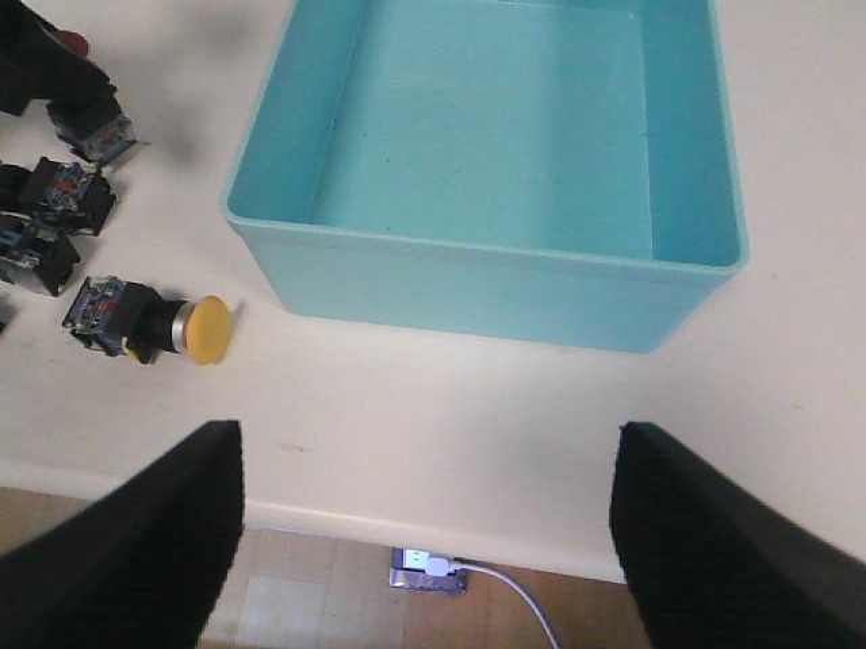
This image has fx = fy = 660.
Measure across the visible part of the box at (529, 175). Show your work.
True span: about 24.0 cm
Endpoints: (233, 175), (735, 175)
Apparent span = 735 - 233 = 502 px
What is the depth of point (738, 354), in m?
0.389
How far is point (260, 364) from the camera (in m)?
0.384
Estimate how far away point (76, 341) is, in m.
0.389
